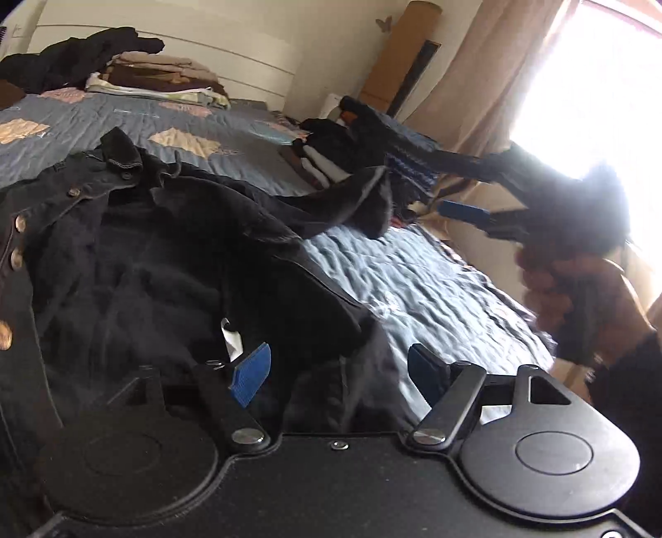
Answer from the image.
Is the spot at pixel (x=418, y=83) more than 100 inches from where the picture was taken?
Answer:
no
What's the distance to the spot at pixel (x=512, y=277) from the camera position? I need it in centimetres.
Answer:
It's 135.8 centimetres away.
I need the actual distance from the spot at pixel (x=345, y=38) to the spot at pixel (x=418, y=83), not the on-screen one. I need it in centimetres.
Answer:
About 58.2 centimetres, straight-line.
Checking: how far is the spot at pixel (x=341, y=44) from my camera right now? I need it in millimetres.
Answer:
The spot at pixel (x=341, y=44) sits about 1676 millimetres away.
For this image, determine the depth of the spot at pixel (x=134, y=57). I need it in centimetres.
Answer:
I'd say 83.1 centimetres.
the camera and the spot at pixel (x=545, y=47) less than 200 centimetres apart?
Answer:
yes
